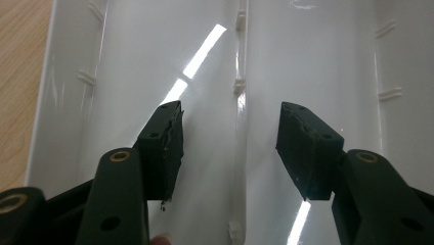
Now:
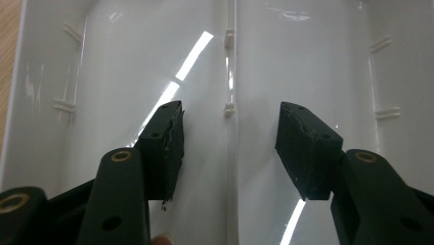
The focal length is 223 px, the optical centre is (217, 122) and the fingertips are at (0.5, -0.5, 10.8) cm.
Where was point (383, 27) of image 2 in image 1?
[388, 11]
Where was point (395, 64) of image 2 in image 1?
[399, 48]
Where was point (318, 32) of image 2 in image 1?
[326, 20]
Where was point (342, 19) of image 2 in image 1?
[349, 7]
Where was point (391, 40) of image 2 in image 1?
[395, 24]
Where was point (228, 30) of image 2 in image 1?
[240, 11]
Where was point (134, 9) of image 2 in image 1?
out of view
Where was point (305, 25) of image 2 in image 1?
[313, 13]
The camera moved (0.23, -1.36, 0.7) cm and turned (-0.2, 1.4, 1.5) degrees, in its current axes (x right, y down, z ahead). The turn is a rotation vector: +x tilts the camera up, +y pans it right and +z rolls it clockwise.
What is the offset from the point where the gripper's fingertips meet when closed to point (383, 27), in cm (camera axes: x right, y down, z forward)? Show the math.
Same point in image 1: (388, 11)
Lens distortion: small
Corrected for the turn = (388, 11) rotated by (0.2, -1.4, -1.5) degrees = (377, 8)
Parallax in y = 8 − 27 = -19 px
Pixels from centre = 8 − 122 = -114 px
Depth = (focal length × move down − pixels from centre × move ahead) / parallax = (223 × (-1.36) − (-114) × 0.7) / (-19) = (-303.28 − (-79.8)) / (-19) = -223.48 / (-19) = 11.8 cm
Right of the camera = (x − centre x) × depth / focal length = (383 − 217) × 11.8 / 223 = 8.8 cm
Down from the camera = (y − centre y) × depth / focal length = (27 − 122) × 11.8 / 223 = -5.0 cm
From the fingertips = (right, down, depth) − fingertips = (8.8, -5.0, 11.8) − (0.5, -0.5, 10.8) = (8.3, -4.5, 1.0) cm
Between the fingers? no
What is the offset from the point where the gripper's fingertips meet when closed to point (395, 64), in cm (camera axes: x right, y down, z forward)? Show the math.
Same point in image 1: (399, 48)
Lens distortion: small
Corrected for the turn = (399, 48) rotated by (0.2, -1.4, -1.5) degrees = (388, 44)
Parallax in y = 44 − 64 = -20 px
Pixels from centre = 44 − 122 = -78 px
Depth = (focal length × move down − pixels from centre × move ahead) / parallax = (223 × (-1.36) − (-78) × 0.7) / (-20) = (-303.28 − (-54.6)) / (-20) = -248.68 / (-20) = 12.4 cm
Right of the camera = (x − centre x) × depth / focal length = (395 − 217) × 12.4 / 223 = 9.9 cm
Down from the camera = (y − centre y) × depth / focal length = (64 − 122) × 12.4 / 223 = -3.2 cm
From the fingertips = (right, down, depth) − fingertips = (9.9, -3.2, 12.4) − (0.5, -0.5, 10.8) = (9.4, -2.7, 1.6) cm
Between the fingers? no
